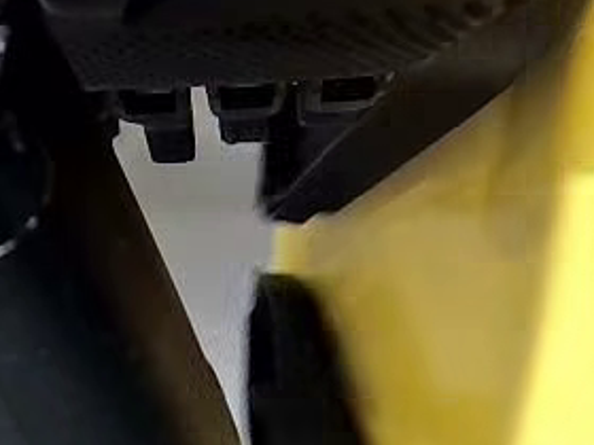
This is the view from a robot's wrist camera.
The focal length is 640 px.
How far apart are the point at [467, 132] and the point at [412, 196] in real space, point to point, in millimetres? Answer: 44 mm.
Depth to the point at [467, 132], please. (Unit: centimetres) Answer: 20.4 cm.
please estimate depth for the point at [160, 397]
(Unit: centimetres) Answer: 6.3 cm.
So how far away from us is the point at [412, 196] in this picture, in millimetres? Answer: 244 mm.
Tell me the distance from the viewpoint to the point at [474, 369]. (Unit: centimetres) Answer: 19.7 cm.
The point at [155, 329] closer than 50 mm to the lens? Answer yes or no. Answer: No.
